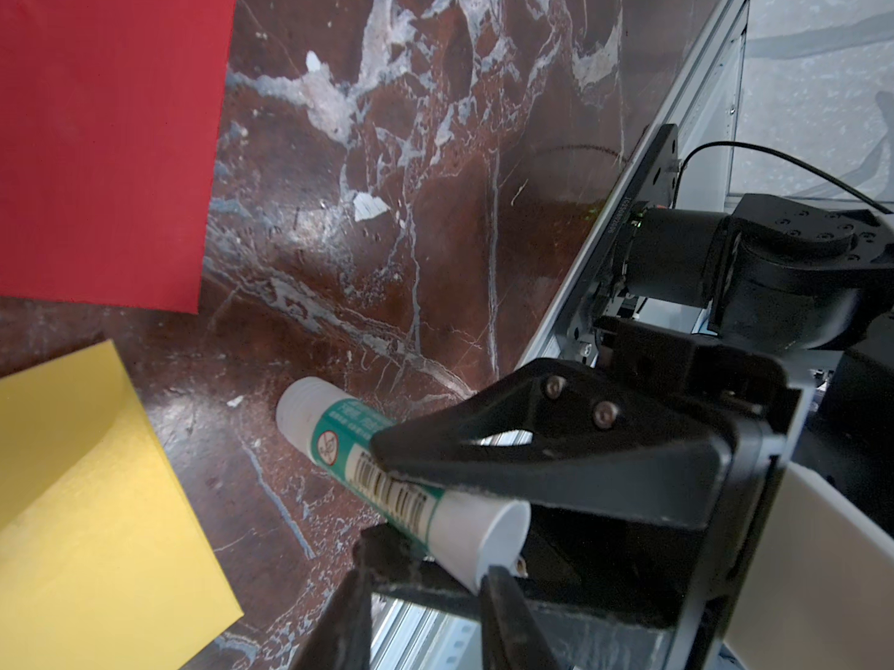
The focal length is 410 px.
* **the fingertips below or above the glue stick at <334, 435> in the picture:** below
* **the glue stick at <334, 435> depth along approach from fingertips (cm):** 4
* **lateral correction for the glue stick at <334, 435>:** left
